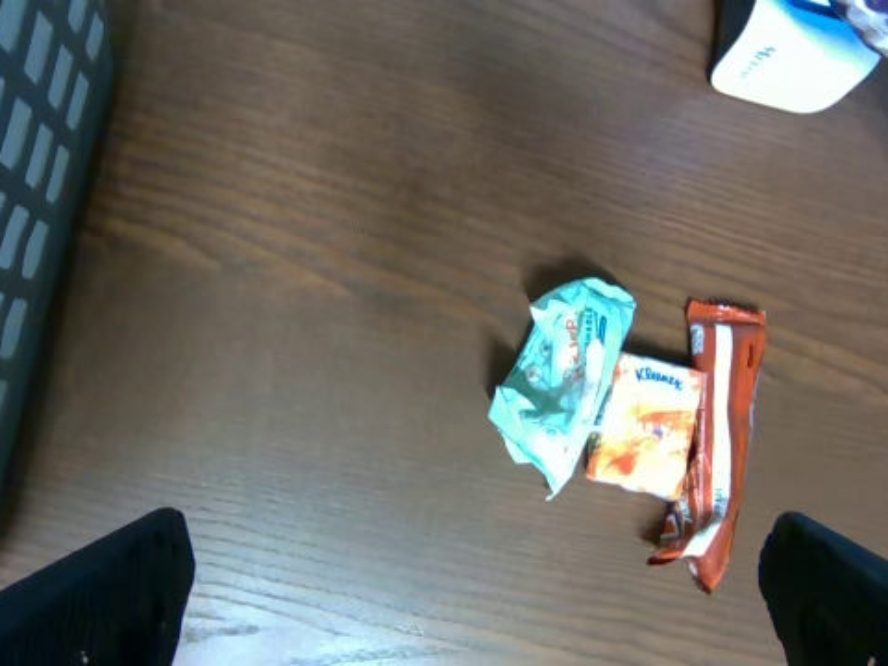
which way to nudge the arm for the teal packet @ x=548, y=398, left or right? Right, I think.
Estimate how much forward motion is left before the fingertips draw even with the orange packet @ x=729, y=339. 24.6 cm more.
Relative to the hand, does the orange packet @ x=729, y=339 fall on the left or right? right
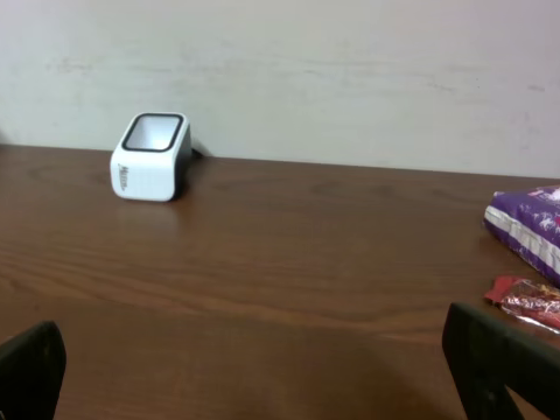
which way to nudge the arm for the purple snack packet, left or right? Right, I think.
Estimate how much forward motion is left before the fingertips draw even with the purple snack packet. 25.1 cm more.
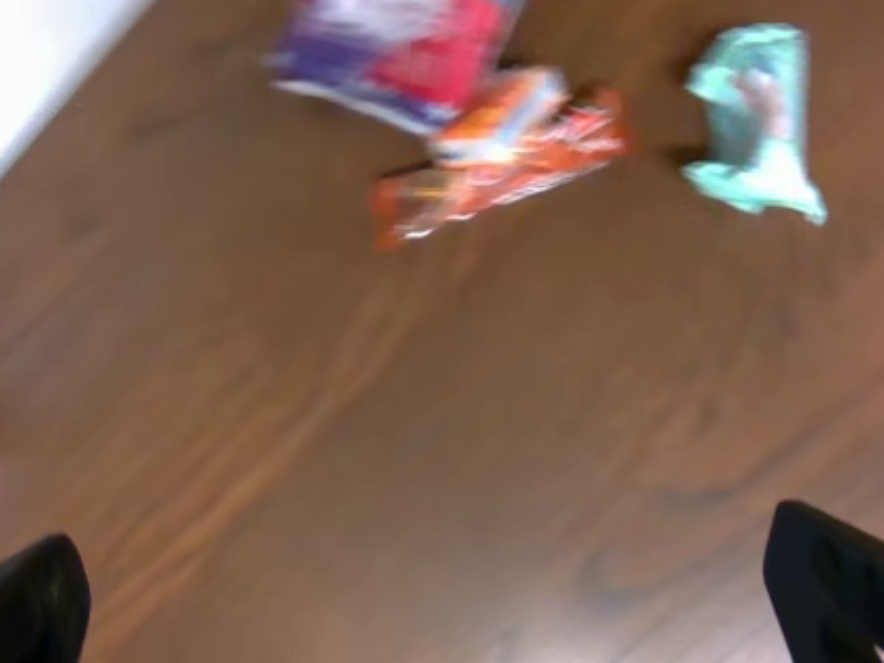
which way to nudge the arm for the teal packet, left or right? Right, I think.
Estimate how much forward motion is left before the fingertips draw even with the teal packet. 37.4 cm more.
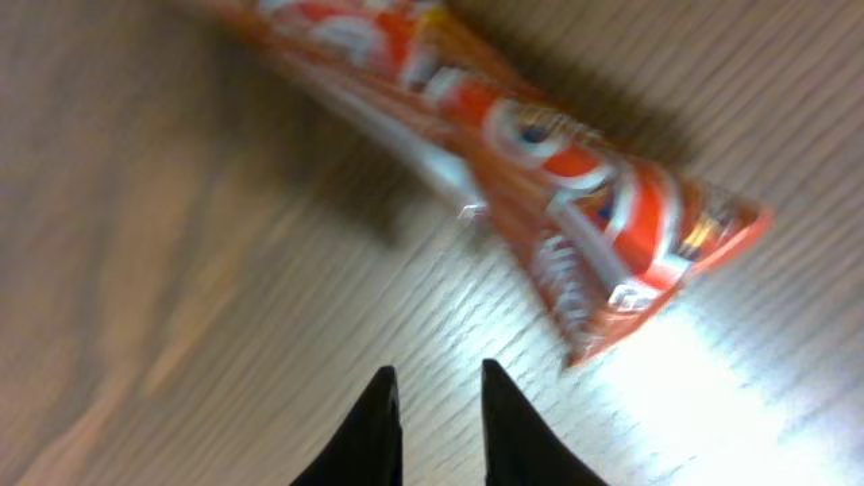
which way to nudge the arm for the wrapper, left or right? Right, I think.
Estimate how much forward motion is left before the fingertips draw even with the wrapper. 0.7 cm more.
